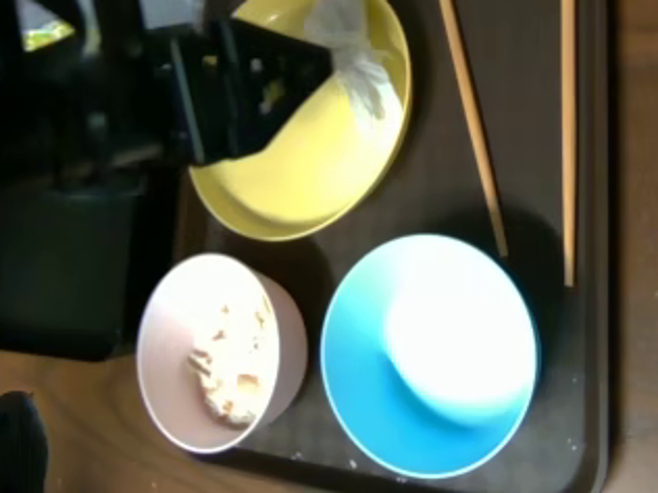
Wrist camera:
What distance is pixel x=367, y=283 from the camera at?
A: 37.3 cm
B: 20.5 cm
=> A
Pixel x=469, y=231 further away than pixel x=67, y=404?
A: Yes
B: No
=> B
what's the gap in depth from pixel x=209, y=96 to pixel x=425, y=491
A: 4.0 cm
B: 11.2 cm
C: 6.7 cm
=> C
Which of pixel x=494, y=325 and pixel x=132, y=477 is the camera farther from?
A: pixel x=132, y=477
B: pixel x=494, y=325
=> A
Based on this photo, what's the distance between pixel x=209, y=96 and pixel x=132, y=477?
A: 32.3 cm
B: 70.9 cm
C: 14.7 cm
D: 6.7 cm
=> A
